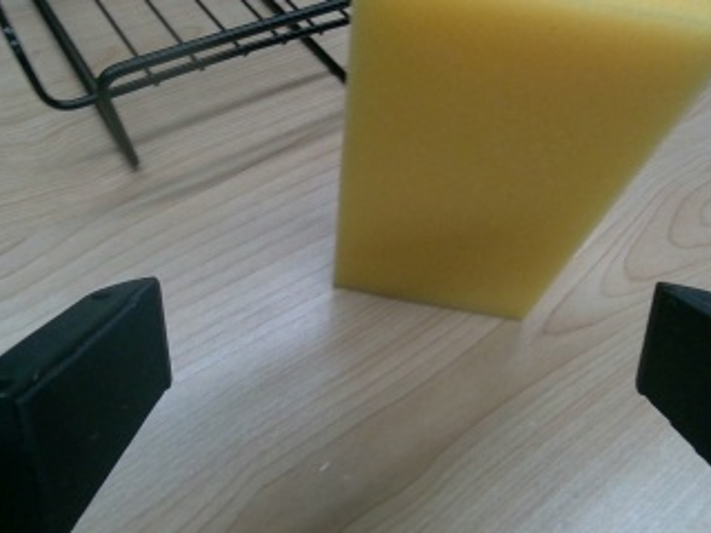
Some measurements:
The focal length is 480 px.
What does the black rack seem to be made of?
Metal wire

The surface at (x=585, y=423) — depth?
It's roughly 15.4 centimetres from the lens.

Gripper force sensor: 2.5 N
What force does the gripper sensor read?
The gripper force sensor reads 2.5 N.

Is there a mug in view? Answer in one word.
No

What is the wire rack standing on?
The wire rack is standing on a surface with a wood-grain pattern.

